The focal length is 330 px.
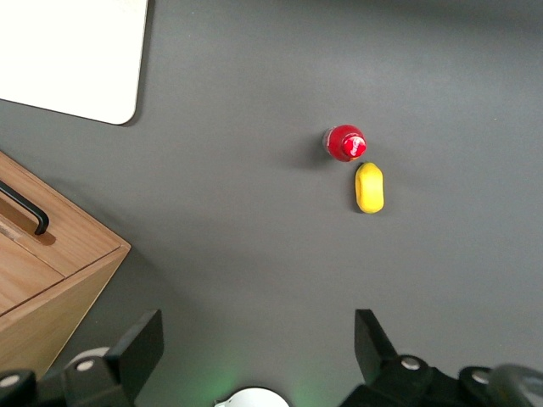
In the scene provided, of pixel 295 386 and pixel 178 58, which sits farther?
pixel 295 386

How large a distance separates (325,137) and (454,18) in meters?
0.273

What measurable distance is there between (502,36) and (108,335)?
0.888 m

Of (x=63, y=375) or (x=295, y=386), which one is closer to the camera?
(x=63, y=375)

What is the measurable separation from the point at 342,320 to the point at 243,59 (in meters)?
0.500

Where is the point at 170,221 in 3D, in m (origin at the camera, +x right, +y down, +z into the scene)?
(-0.192, 0.033, 0.601)

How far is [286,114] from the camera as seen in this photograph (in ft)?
1.806

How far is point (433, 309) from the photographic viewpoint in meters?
0.605

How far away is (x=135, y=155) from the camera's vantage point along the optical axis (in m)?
0.580

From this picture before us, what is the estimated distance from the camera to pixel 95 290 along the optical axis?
1.926ft

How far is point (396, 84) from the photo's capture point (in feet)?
1.740

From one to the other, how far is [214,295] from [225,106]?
0.350m

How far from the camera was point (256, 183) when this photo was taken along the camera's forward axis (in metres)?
0.577

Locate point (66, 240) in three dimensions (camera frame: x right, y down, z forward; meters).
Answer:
(-0.330, 0.058, 0.513)

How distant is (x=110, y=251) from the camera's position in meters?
0.562

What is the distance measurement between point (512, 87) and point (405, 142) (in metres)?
0.185

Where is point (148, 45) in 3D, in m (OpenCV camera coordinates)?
(-0.211, -0.265, 0.540)

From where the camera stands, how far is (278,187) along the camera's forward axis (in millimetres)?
576

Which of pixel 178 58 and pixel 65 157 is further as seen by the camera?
pixel 65 157

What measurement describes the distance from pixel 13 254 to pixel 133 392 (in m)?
0.433

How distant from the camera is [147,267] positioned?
24.51 inches

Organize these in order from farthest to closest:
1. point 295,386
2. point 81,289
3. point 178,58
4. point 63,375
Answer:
point 295,386 > point 178,58 > point 81,289 > point 63,375

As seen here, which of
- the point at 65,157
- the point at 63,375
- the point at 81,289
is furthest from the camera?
the point at 65,157
